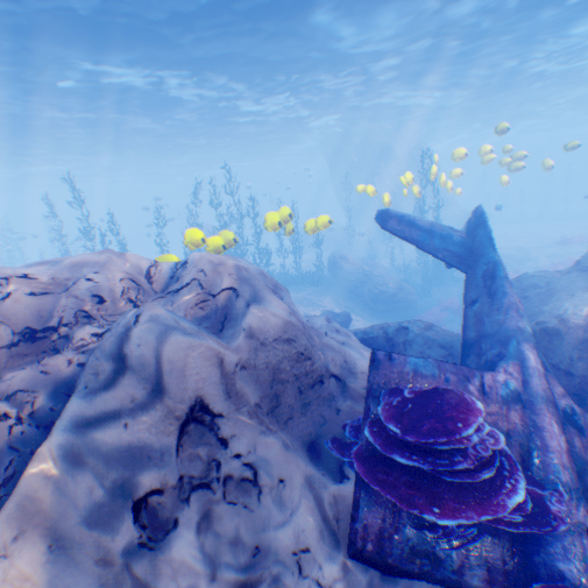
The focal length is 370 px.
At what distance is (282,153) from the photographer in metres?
48.6

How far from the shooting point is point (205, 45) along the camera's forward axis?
16865 mm

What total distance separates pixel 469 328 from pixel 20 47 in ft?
65.3

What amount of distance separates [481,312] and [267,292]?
4115 millimetres

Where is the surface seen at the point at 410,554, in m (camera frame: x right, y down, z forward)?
(1.21, 2.70, 3.96)

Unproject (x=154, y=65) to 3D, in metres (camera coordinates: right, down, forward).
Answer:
(-7.00, -11.45, 18.26)

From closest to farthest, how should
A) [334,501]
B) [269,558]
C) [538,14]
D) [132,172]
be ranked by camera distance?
1. [269,558]
2. [334,501]
3. [538,14]
4. [132,172]

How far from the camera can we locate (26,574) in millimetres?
2478

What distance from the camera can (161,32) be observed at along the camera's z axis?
598 inches

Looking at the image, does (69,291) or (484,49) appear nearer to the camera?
(69,291)

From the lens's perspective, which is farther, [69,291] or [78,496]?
[69,291]

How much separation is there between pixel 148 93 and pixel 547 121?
51.6 meters

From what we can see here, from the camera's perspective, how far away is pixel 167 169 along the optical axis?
5051cm

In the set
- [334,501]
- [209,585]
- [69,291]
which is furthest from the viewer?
[69,291]

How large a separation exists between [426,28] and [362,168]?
20881 mm

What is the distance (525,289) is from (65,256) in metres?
25.0

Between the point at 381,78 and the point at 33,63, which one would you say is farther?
the point at 381,78

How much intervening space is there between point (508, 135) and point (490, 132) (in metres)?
8.15

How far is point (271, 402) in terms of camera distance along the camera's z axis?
5.27 metres

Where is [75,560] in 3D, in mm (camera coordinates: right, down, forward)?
(-1535, 1862, 2651)

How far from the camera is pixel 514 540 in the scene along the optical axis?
426cm

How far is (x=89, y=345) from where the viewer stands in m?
5.25

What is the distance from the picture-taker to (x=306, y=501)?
13.3 feet
